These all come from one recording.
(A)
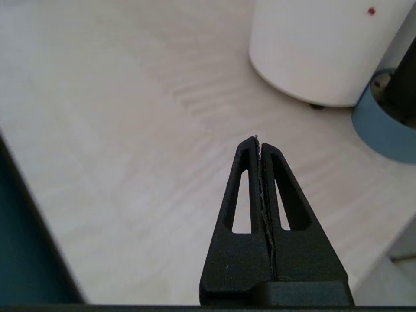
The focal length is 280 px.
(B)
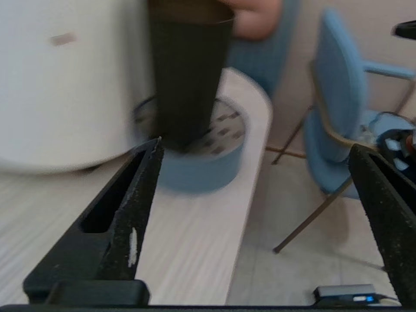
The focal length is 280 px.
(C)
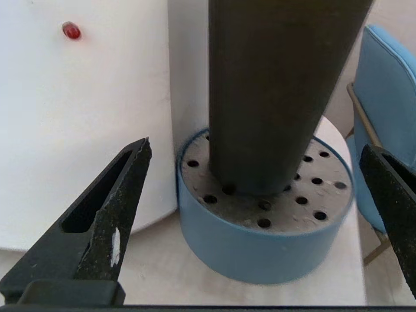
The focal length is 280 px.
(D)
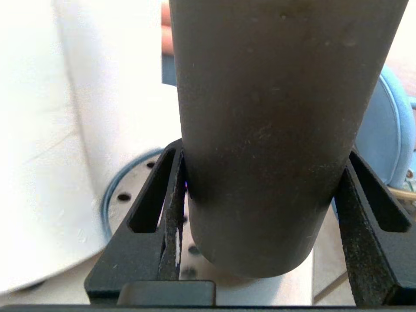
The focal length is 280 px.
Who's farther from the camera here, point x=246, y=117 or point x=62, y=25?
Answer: Point x=62, y=25
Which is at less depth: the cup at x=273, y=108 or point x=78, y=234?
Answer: The cup at x=273, y=108
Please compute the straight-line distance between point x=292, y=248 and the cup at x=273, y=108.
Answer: 6.3 cm
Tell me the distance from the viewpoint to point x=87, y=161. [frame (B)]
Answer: 27.4 cm
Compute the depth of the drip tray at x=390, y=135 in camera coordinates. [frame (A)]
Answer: 29.7 cm
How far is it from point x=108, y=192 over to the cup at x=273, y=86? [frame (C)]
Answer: 8.1 cm
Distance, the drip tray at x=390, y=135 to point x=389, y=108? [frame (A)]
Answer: 3.1 cm
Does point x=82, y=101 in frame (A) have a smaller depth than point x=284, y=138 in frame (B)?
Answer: Yes
